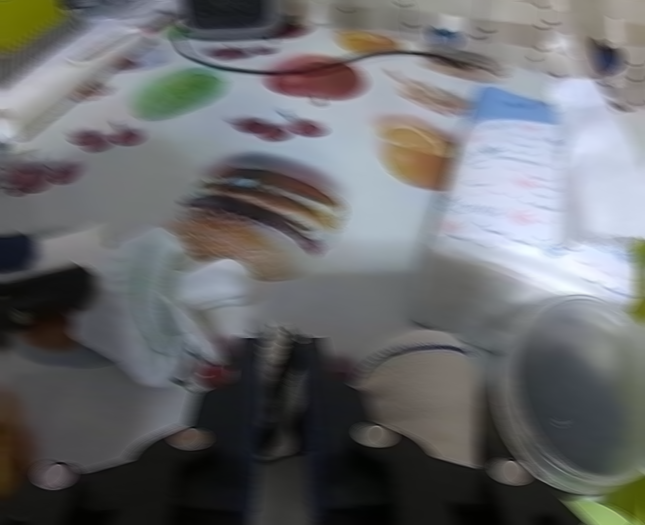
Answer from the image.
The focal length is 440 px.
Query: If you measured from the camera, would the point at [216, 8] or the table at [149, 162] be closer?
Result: table at [149, 162]
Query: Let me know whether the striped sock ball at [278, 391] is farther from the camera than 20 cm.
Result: nope
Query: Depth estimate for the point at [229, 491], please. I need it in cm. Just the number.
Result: 7.0
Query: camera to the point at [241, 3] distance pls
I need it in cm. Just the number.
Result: 40.0
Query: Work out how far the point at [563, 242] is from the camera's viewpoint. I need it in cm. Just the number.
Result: 14.4
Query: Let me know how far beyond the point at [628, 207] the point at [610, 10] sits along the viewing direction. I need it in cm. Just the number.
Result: 26.5
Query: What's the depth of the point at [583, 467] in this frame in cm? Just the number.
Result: 10.2
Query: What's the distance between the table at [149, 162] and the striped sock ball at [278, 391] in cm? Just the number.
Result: 22.2
